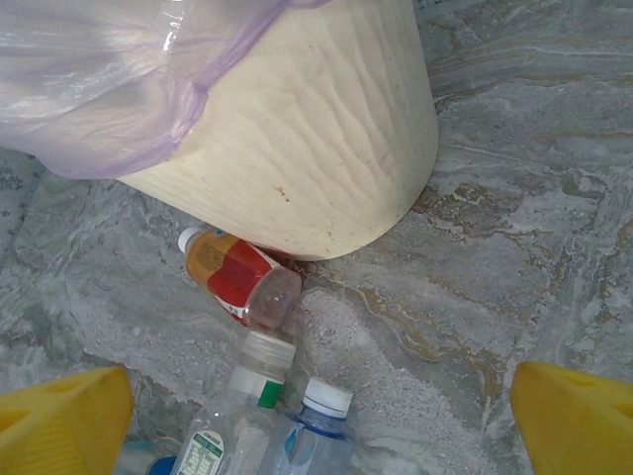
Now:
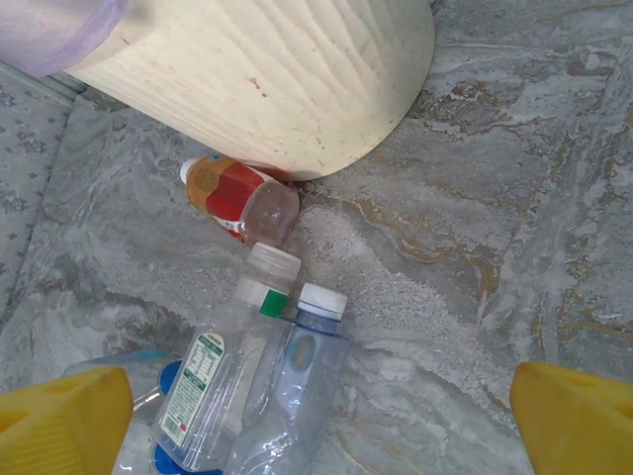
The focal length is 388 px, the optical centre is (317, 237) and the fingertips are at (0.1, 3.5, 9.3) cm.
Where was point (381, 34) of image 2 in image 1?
[398, 145]
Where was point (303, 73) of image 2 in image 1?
[327, 183]
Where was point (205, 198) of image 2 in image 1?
[207, 276]
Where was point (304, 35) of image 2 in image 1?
[333, 153]
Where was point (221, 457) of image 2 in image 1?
out of view
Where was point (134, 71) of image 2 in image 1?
[165, 179]
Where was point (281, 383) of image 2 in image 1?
out of view
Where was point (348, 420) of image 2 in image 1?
out of view
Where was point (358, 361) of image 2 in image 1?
[361, 459]
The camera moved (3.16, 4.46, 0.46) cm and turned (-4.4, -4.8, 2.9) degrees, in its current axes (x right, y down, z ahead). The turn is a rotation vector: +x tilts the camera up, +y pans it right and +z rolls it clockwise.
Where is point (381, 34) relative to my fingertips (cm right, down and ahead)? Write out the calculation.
Same point in image 1: (398, 145)
Lens distortion: small
Corrected for the turn = (398, 145) rotated by (4.4, 4.8, -2.9) degrees = (429, 106)
Shift in y = 106 − 34 = 72 px
Pixels from centre = 106 − 237 = -131 px
Depth = (focal length × move down − pixels from centre × move ahead) / shift = (388 × 4.46 − (-131) × 0.46) / 72 = (1730.48 − (-60.26)) / 72 = 1790.74 / 72 = 24.9 cm
Right of the camera ≈ 4.1 cm
Down from the camera ≈ -13.2 cm
Offset = (right, down, depth) − fingertips = (4.1, -13.2, 24.9) − (0.1, 3.5, 9.3) = (4.0, -16.7, 15.6) cm
Would the fingertips close on that exact spot? no
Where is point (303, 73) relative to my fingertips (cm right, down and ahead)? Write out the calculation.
Same point in image 1: (327, 183)
Lens distortion: small
Corrected for the turn = (327, 183) rotated by (4.4, 4.8, -2.9) degrees = (356, 151)
Shift in y = 151 − 73 = 78 px
Pixels from centre = 151 − 237 = -86 px
Depth = (focal length × move down − pixels from centre × move ahead) / shift = (388 × 4.46 − (-86) × 0.46) / 78 = (1730.48 − (-39.56)) / 78 = 1770.04 / 78 = 22.7 cm
Right of the camera = (x − centre x) × depth / focal length = (303 − 317) × 22.7 / 388 = -0.8 cm
Down from the camera = (y − centre y) × depth / focal length = (73 − 237) × 22.7 / 388 = -9.6 cm
Offset = (right, down, depth) − fingertips = (-0.8, -9.6, 22.7) − (0.1, 3.5, 9.3) = (-0.9, -13.1, 13.4) cm
Would the fingertips close on that exact spot? no
